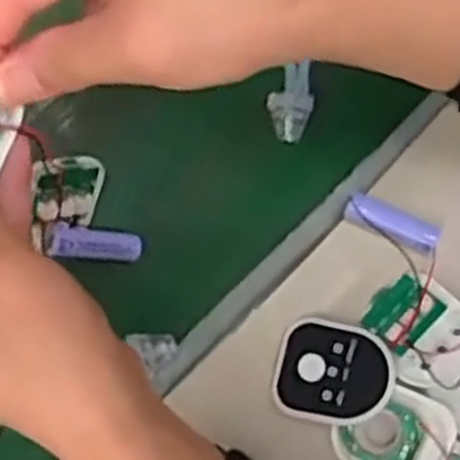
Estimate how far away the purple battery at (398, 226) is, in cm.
43.0
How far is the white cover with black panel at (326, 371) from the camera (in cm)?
41.7
